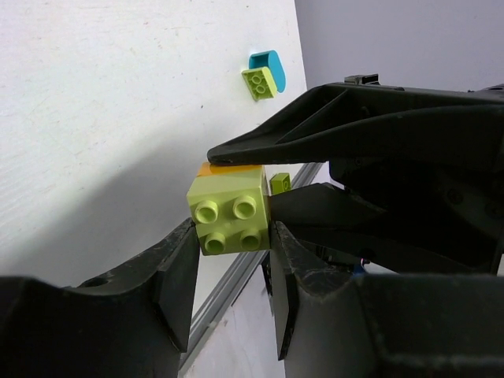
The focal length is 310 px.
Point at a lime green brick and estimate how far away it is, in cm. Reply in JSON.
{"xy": [260, 80], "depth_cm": 42.2}
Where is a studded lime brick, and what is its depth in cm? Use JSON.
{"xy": [280, 181], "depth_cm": 50.3}
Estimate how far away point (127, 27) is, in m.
0.26
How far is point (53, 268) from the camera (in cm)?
21.8
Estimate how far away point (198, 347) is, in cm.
36.4
